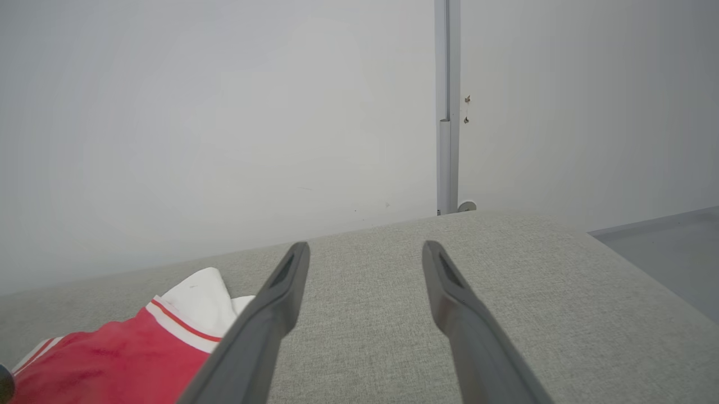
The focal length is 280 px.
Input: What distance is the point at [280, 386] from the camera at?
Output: 20.0 centimetres
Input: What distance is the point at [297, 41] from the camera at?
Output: 42.6 centimetres
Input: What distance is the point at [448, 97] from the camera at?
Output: 54.7 centimetres
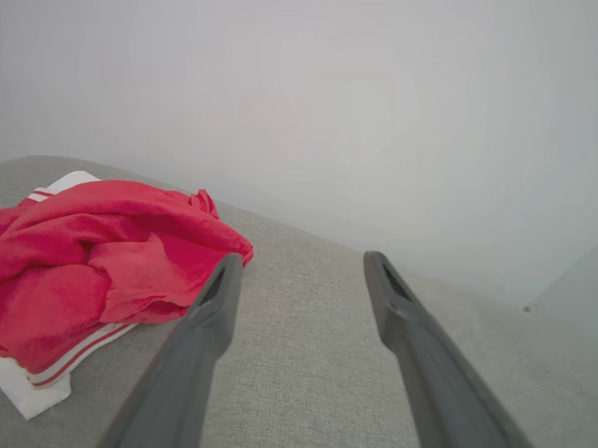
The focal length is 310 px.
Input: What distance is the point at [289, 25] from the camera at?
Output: 43.9 centimetres
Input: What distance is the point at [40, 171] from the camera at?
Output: 37.6 centimetres
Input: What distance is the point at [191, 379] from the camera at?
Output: 7.0 centimetres
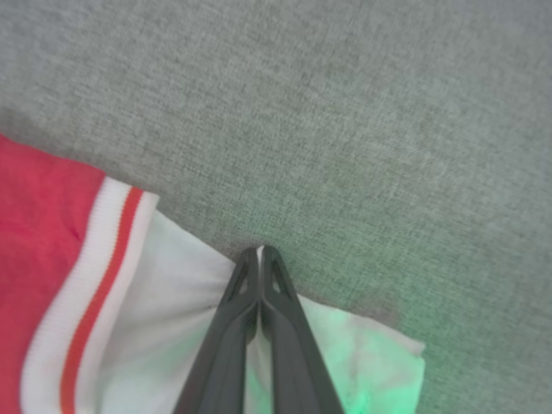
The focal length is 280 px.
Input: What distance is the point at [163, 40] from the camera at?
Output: 10.0 centimetres
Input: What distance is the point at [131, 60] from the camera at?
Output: 9.9 centimetres
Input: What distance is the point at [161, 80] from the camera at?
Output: 9.8 centimetres
